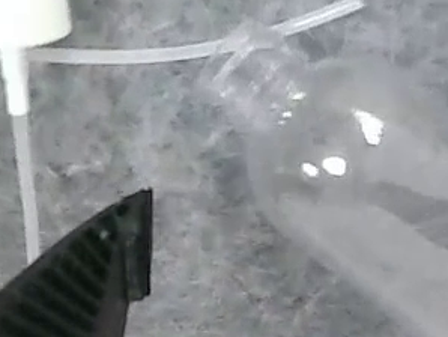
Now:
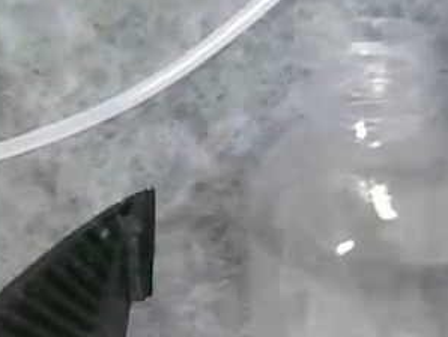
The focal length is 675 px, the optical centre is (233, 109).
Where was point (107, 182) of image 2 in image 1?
[158, 108]
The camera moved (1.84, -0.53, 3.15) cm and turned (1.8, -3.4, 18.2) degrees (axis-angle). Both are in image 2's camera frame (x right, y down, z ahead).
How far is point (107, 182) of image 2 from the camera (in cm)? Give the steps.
Same point in image 1: (158, 108)
Lens distortion: small
Corrected for the turn = (158, 108) rotated by (-1.8, 3.4, -18.2) degrees = (204, 146)
Parallax in x = 204 − 107 = 97 px
Pixels from centre = 204 − 233 = -29 px
Depth = (focal length × move right − pixels from centre × move ahead) ÷ parallax = (675 × 1.84 − (-29) × 3.15) ÷ 97 = (1242 − (-91.35)) ÷ 97 = 1333.35 ÷ 97 = 13.7 cm
